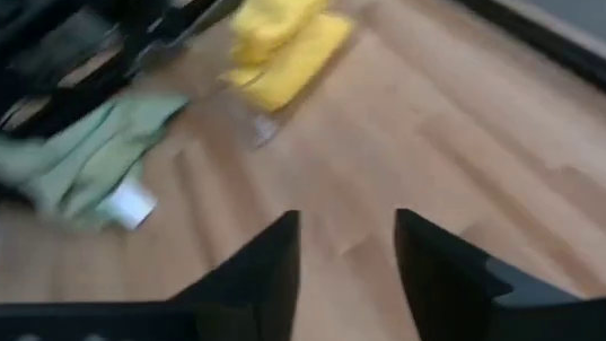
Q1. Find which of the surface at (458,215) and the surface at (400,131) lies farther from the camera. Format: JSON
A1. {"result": "surface at (400,131)"}

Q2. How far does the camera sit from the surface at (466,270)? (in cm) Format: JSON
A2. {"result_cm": 6.7}

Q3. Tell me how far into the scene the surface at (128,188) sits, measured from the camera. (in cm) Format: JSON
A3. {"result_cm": 46.0}

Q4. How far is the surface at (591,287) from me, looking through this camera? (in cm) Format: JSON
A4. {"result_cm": 25.6}

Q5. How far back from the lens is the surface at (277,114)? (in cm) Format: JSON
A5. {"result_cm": 46.2}

